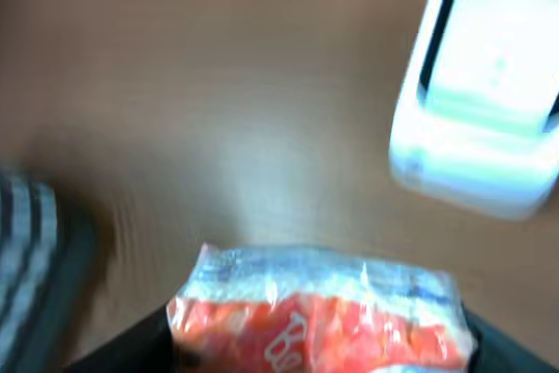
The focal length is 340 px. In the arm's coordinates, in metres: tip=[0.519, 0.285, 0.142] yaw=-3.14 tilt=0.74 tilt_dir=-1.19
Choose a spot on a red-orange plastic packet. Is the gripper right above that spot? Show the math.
Red-orange plastic packet: at (319, 310)
Where the gripper would land: (315, 308)
Error right in the image ≈ 0.010 m
Error up in the image ≈ 0.003 m
Image right, in the arm's axes = (cos(yaw), sin(yaw)) = (cos(-3.14), sin(-3.14)) = (-1.000, -0.002)
Image up, in the arm's axes = (-sin(yaw), cos(yaw)) = (0.002, -1.000)
Move = error right · image right + error up · image up = 0.010 · (-1.000, -0.002) + 0.003 · (0.002, -1.000) = (-0.010, -0.003) m
Target = tip + move = (0.519, 0.285) + (-0.010, -0.003) = (0.509, 0.282) m
Length of the move = √((-0.010)² + (-0.003)²) = 0.010 m
Lined up (within 0.02 m)? 0.010 < 0.02, so yes
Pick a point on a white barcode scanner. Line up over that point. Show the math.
White barcode scanner: at (505, 104)
Where the gripper would land: (315, 308)
Error right in the image ≈ 0.072 m
Error up in the image ≈ 0.092 m
Image right, in the arm's axes = (cos(yaw), sin(yaw)) = (cos(-3.14), sin(-3.14)) = (-1.000, -0.002)
Image up, in the arm's axes = (-sin(yaw), cos(yaw)) = (0.002, -1.000)
Move = error right · image right + error up · image up = 0.072 · (-1.000, -0.002) + 0.092 · (0.002, -1.000) = (-0.072, -0.092) m
Target = tip + move = (0.519, 0.285) + (-0.072, -0.092) = (0.447, 0.193) m
Length of the move = √((-0.072)² + (-0.092)²) = 0.117 m
Lined up before moving (within 0.02 m)? 0.117 ≥ 0.02, so no
